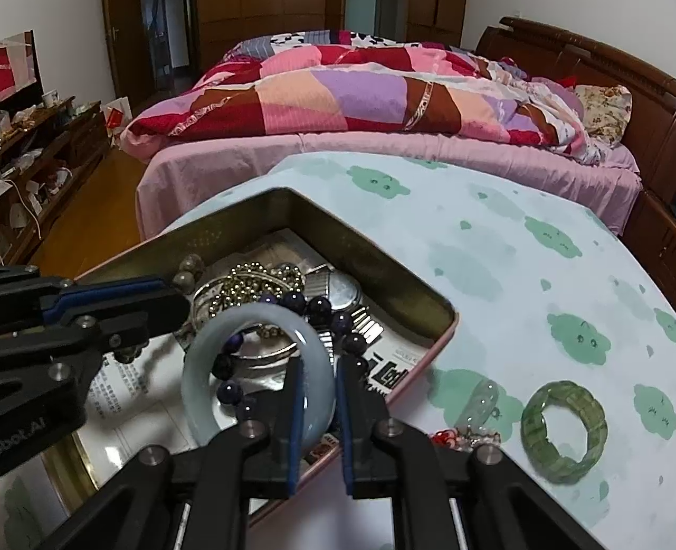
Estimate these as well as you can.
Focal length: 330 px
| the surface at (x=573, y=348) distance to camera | 19 centimetres. |
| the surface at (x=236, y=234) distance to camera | 21 centimetres. |
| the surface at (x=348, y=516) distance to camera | 12 centimetres. |
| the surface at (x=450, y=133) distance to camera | 83 centimetres. |
